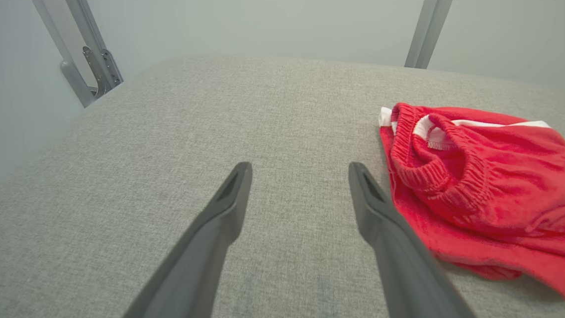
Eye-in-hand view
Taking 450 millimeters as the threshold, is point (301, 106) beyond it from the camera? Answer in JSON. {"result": false}
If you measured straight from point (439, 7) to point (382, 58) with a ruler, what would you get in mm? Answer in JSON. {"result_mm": 179}
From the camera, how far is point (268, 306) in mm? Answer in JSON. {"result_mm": 139}
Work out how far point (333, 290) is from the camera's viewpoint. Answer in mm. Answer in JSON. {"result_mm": 143}
